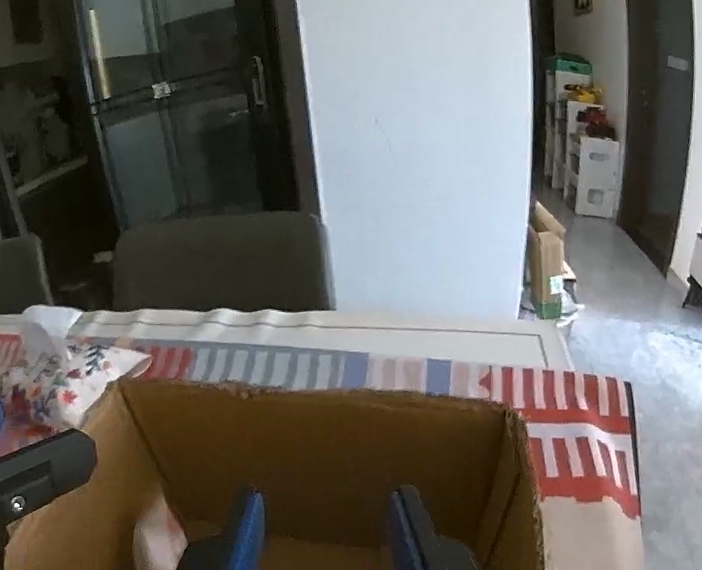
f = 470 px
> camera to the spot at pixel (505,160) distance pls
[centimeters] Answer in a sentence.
Along the camera's viewing axis, the spot at pixel (505,160) is 122.8 cm out.
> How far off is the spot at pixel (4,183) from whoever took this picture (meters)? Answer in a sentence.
The spot at pixel (4,183) has a depth from the camera of 1.664 m.
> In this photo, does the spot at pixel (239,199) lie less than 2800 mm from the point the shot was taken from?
Yes.
